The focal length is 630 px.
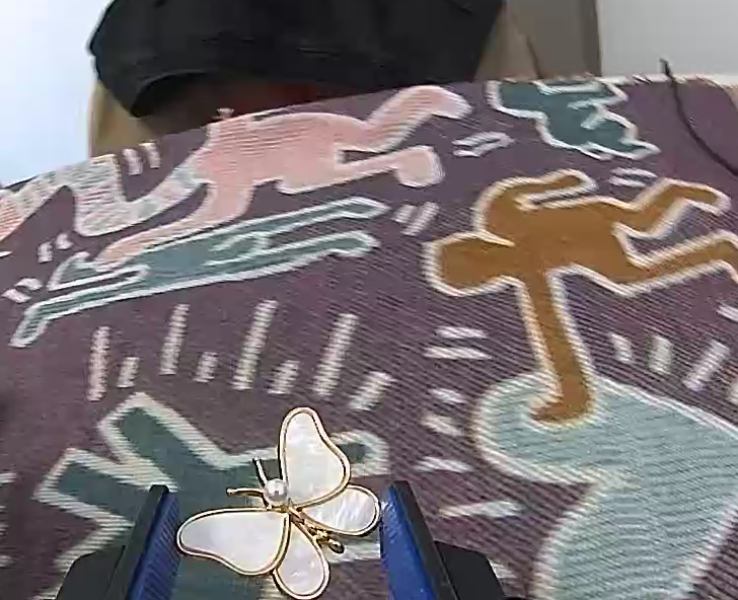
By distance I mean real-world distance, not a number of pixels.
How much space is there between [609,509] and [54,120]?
6.243 ft

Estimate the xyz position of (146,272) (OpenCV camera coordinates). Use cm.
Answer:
(-13.7, -1.8, 36.9)

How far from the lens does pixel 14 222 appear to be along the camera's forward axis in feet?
1.560

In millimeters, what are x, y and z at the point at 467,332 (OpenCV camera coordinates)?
(45, 14, 278)

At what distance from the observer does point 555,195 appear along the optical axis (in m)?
0.357

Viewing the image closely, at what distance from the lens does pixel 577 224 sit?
33.0cm

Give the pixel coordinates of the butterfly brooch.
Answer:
(284, 528)

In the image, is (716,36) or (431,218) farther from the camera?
(716,36)

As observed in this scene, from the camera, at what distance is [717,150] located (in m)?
0.369

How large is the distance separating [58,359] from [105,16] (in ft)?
1.746

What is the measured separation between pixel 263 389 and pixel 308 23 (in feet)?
1.659

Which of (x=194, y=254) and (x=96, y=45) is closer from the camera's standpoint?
(x=194, y=254)

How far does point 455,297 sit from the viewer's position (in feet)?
0.979

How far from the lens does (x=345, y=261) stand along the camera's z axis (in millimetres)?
336

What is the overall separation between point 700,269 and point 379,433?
0.601ft

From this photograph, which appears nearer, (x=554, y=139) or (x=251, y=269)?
(x=251, y=269)

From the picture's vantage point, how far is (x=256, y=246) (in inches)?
14.44

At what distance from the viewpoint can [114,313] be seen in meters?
0.339
